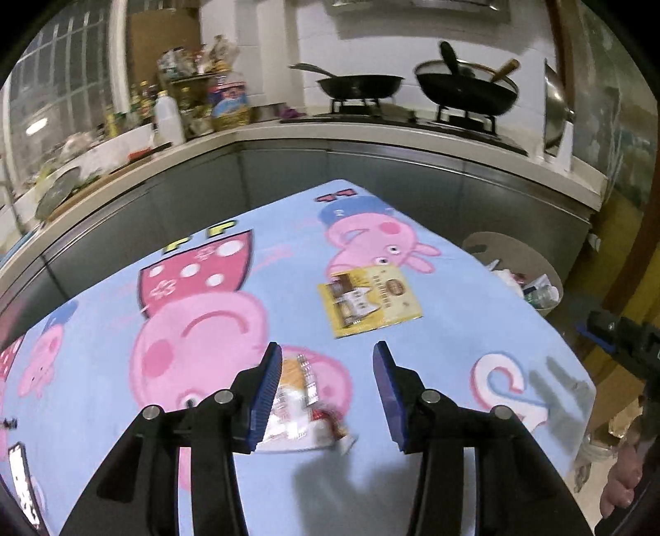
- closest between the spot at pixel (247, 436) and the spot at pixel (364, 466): The spot at pixel (247, 436).
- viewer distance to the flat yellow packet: 265 mm.
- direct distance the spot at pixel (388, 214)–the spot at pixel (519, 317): 265 mm.
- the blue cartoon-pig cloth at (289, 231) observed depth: 386 mm.
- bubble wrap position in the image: Not in frame.
